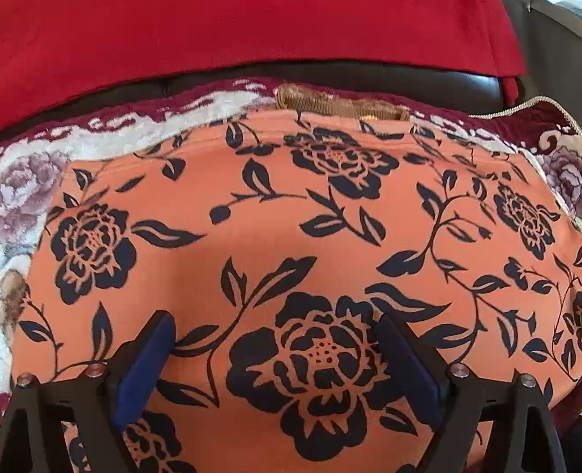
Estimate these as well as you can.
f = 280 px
> How far do you reckon the dark leather sofa at 454,84 is from the point at 342,102? Measure in millimeters.
321 millimeters
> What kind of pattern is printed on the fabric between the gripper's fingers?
Dark flowers with leafy stems
> Would you say pixel 172,203 or the dark leather sofa at 454,84 is farther from the camera?
the dark leather sofa at 454,84
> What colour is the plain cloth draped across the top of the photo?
The plain cloth is red.
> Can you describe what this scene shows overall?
A piece of printed fabric lies spread over a plush patterned cover on what looks like a dark leather seat. A plain cloth is draped along the top of the view. Two gripper fingers reach in from the bottom edge.
